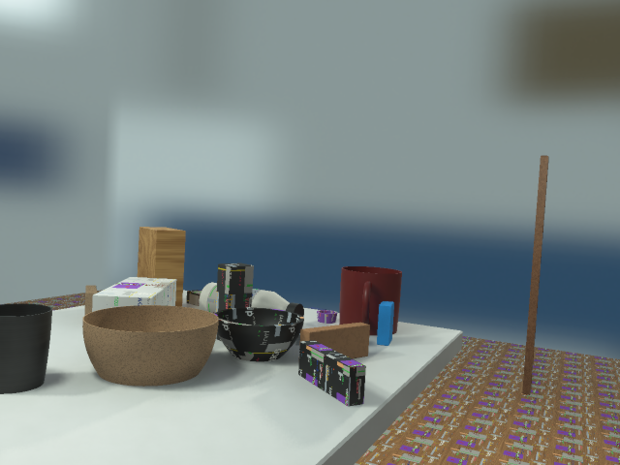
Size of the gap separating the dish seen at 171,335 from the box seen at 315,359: 8.6 cm
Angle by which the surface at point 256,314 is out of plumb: 11°
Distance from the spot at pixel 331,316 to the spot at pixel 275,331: 25.6 cm
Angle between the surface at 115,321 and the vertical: 7°
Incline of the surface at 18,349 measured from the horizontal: 87°
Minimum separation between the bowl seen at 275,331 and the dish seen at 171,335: 1.2 cm
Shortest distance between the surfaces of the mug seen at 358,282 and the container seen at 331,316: 1.1 cm
